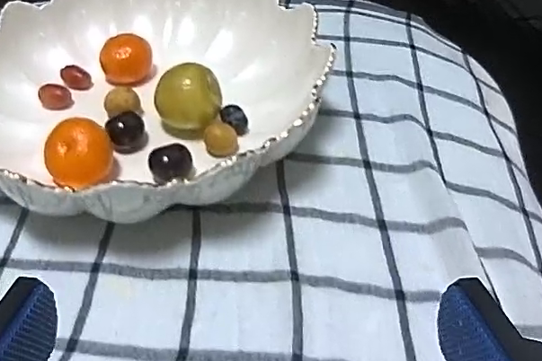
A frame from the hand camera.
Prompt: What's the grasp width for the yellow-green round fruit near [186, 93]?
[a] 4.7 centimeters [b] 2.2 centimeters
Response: a

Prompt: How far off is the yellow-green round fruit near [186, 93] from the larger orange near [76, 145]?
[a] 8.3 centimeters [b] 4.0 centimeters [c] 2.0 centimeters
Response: a

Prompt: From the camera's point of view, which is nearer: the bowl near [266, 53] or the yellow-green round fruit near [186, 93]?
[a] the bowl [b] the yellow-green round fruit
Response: b

